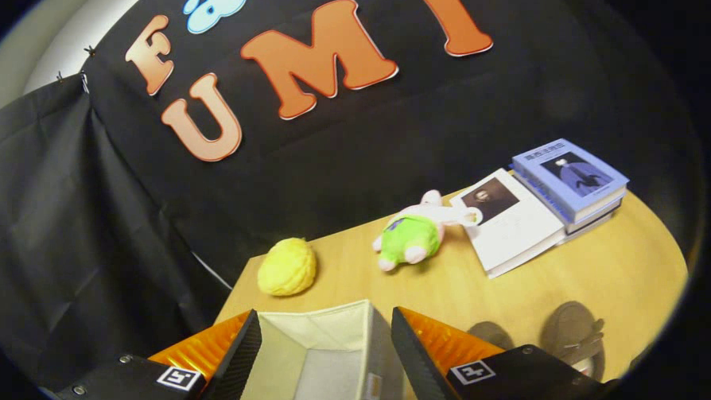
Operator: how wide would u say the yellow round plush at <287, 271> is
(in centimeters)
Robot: 13.3 centimeters
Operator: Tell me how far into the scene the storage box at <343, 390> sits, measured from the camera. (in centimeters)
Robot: 30.6 centimeters
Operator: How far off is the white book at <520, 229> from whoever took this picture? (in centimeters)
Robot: 37.3 centimeters
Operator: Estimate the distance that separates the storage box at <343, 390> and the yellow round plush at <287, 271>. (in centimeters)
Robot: 32.6 centimeters
